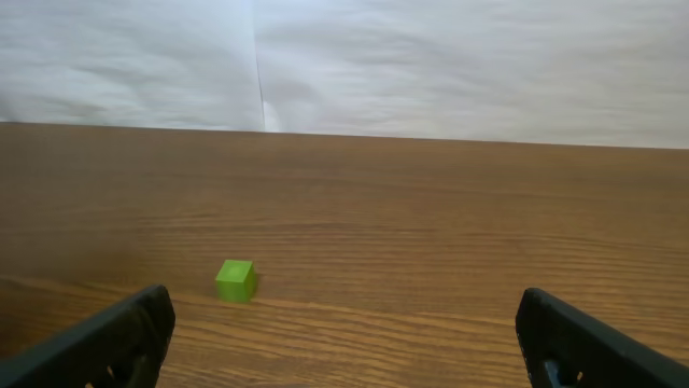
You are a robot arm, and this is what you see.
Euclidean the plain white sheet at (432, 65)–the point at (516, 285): 0.377 metres
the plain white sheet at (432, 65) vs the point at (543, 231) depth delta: 0.164 metres
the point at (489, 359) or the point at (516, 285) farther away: The point at (516, 285)
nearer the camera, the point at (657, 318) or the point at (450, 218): The point at (657, 318)
